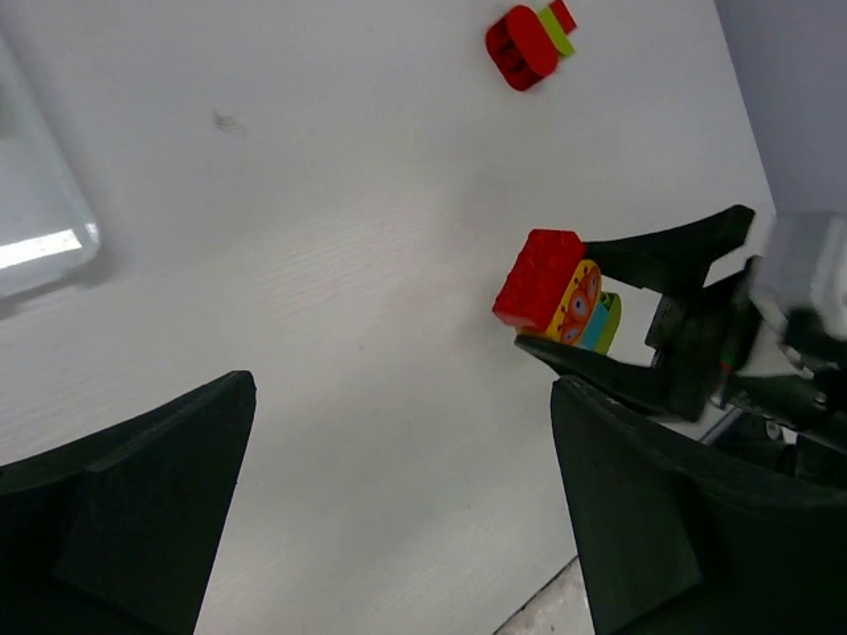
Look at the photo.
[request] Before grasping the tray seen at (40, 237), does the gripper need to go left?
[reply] Yep.
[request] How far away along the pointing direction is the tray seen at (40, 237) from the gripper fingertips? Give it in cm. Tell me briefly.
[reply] Close to 13.7 cm.
